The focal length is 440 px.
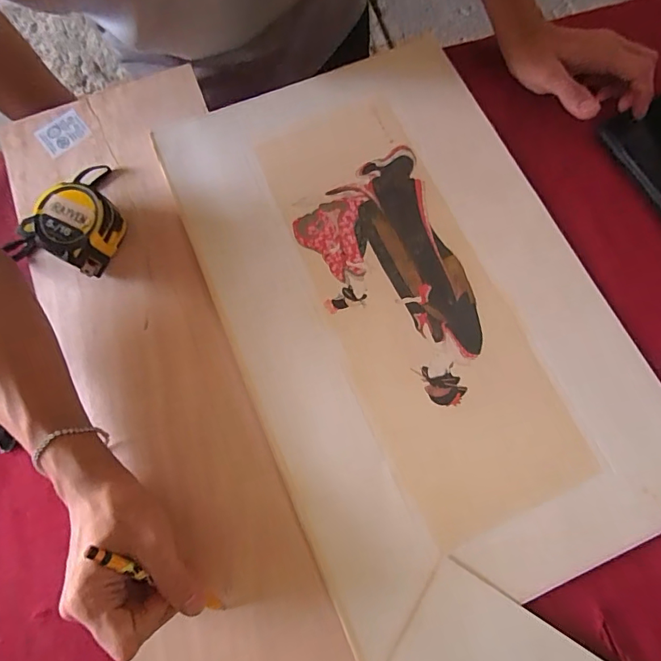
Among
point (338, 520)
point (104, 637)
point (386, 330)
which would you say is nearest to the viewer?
point (104, 637)

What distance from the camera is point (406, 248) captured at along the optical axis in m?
0.40

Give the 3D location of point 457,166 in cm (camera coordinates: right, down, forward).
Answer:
(12.0, -15.4, 41.7)

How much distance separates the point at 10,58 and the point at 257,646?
846 millimetres

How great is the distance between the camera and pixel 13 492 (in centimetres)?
35.8

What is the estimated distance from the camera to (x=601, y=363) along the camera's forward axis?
1.201ft

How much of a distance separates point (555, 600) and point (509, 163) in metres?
0.37

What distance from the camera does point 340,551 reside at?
0.33 meters

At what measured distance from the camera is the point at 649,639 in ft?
1.02

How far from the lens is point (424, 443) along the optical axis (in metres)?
0.35

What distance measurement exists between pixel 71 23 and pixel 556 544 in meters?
1.98

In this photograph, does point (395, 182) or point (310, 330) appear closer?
point (310, 330)

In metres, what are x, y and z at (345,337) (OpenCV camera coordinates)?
(0.013, 0.006, 0.373)

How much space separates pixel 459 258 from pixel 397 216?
69 mm

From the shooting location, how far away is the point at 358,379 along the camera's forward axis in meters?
0.36

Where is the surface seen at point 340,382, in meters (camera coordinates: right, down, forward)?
(0.008, 0.043, 0.360)

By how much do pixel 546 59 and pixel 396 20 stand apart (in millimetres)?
1395

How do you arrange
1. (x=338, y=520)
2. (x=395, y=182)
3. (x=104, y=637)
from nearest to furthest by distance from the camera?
(x=104, y=637)
(x=338, y=520)
(x=395, y=182)

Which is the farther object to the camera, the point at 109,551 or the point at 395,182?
the point at 395,182

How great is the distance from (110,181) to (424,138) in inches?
11.86

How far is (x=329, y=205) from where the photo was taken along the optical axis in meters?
0.41

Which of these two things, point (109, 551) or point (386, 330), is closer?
point (109, 551)

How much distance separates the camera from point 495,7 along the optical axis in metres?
0.40
